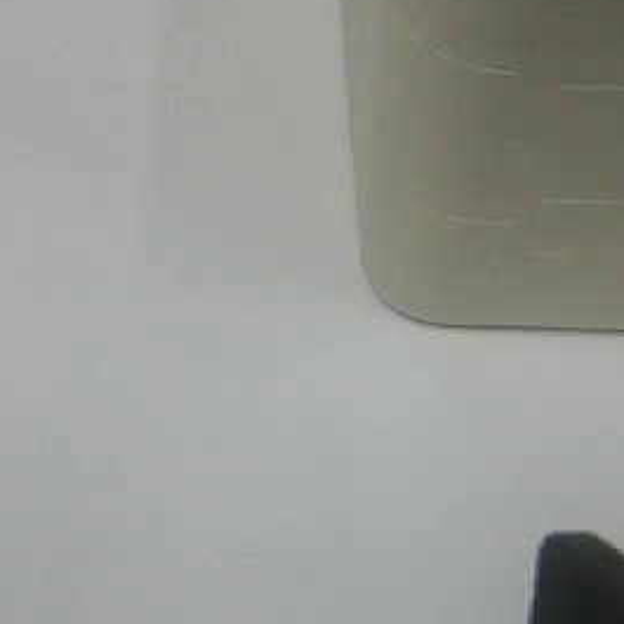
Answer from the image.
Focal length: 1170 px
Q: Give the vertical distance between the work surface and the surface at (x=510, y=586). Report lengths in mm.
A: 0 mm
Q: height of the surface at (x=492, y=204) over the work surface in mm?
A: 76 mm
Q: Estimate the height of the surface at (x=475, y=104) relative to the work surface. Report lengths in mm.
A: 119 mm
